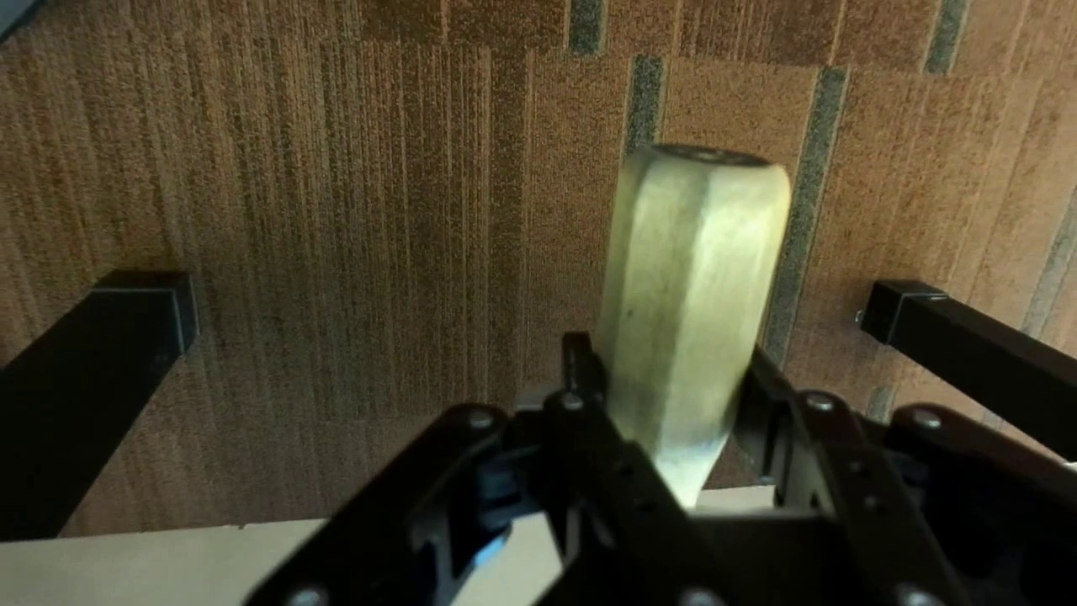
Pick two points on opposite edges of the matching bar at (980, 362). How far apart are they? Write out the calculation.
True size ≈ 13.4 cm
Edges: (962, 392), (1005, 324)
Apparent size = √((1005 - 962)² + (392 - 324)²) = 80 px
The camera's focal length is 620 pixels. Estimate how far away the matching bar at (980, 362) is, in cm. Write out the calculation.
Depth = focal length × true size / apparent size = 620 × 13.4 / 80 = 103.8 cm
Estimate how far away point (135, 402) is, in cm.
75.1
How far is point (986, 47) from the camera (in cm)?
103.1
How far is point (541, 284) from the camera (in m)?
1.04
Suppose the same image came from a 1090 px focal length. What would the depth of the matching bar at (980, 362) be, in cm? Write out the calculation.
Depth = focal length × true size / apparent size = 1090 × 13.4 / 80 = 182.6 cm
